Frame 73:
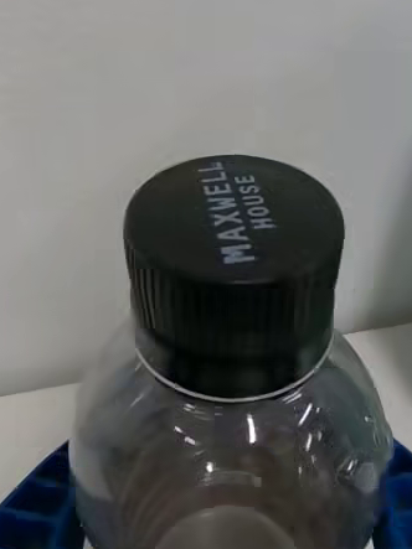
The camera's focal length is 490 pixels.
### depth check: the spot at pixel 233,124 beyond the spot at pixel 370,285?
Nope.

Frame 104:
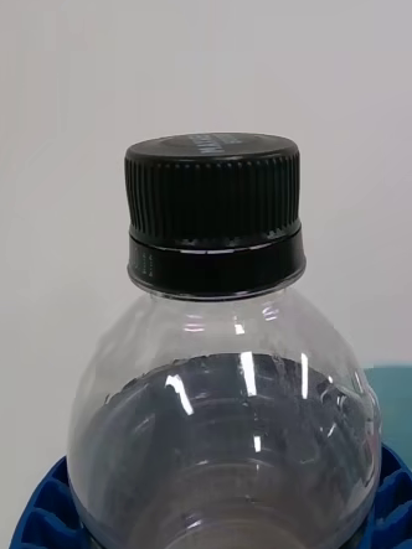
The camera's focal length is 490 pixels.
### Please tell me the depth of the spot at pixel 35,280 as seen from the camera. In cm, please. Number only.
32.1

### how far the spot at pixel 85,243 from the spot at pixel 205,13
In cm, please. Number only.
16.4

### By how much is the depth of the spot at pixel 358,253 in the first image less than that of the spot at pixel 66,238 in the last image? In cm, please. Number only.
6.5

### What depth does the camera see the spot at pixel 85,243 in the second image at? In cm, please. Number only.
32.4

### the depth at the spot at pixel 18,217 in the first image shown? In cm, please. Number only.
20.2

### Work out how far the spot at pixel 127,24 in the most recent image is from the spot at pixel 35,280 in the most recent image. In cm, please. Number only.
16.8

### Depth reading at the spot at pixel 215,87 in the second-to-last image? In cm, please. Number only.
18.2

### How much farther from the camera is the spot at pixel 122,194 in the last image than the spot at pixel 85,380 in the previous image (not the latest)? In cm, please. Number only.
4.9

